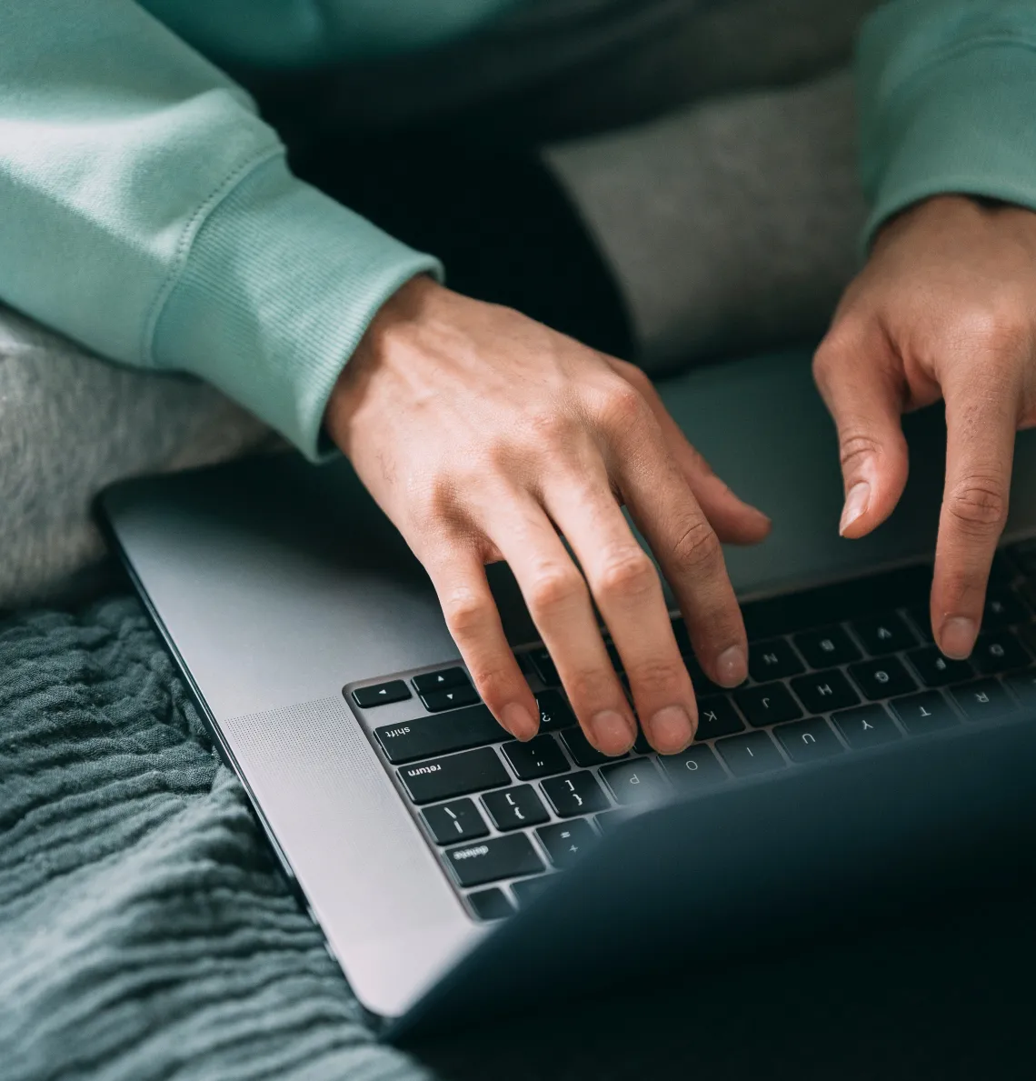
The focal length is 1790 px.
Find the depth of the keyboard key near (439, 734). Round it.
57 cm.
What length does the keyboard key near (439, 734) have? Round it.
4 cm.
